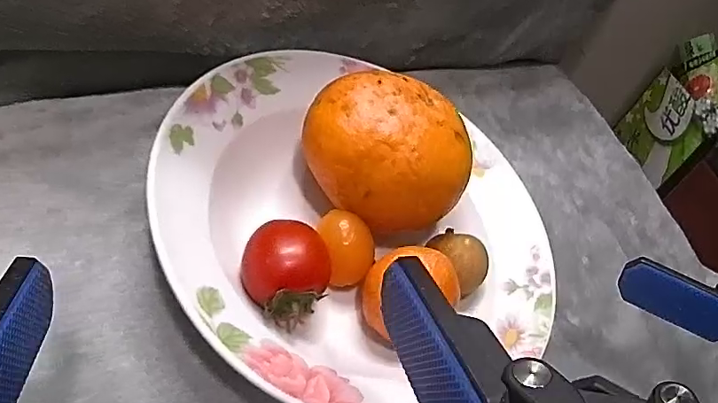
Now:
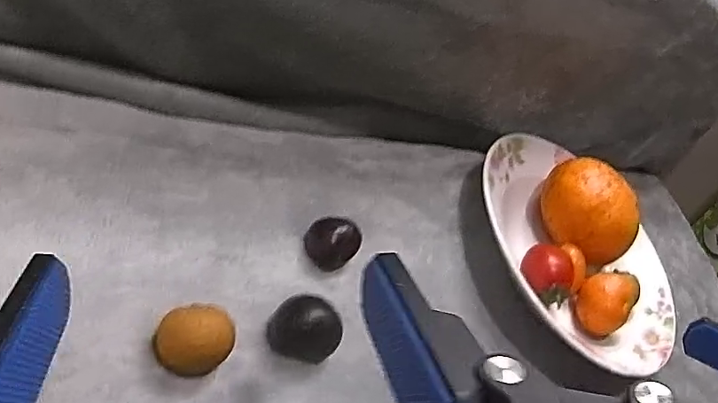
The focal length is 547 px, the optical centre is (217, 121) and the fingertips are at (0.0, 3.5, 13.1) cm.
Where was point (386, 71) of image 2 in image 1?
out of view
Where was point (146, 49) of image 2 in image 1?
out of view
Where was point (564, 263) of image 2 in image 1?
[308, 251]
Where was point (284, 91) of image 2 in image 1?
out of view
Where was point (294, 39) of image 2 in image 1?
out of view
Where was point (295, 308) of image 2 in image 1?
out of view
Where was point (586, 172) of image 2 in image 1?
[351, 97]
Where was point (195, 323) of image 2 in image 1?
out of view
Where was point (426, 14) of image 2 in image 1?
out of view
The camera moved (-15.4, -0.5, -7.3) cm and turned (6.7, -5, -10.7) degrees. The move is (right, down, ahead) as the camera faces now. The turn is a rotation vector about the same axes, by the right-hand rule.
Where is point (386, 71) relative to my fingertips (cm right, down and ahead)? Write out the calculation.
Same point in image 1: out of view, so can't triangulate
Depth ≈ 27.6 cm
Right of the camera ≈ 8.9 cm
Down from the camera ≈ -2.6 cm
From the fingertips = (right, down, depth) − fingertips = (8.9, -2.6, 27.6) − (0.0, 3.5, 13.1) = (8.9, -6.1, 14.5) cm
Between the fingers? no
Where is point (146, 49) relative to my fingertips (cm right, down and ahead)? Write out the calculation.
Same point in image 1: out of view, so can't triangulate
Depth ≈ 25.9 cm
Right of the camera = (x − centre x) × depth ÷ focal length = (146 − 217) × 25.9 ÷ 547 = -3.4 cm
Down from the camera = (y − centre y) × depth ÷ focal length = (49 − 121) × 25.9 ÷ 547 = -3.4 cm
From the fingertips = (right, down, depth) − fingertips = (-3.4, -3.4, 25.9) − (0.0, 3.5, 13.1) = (-3.4, -6.9, 12.8) cm
Between the fingers? no
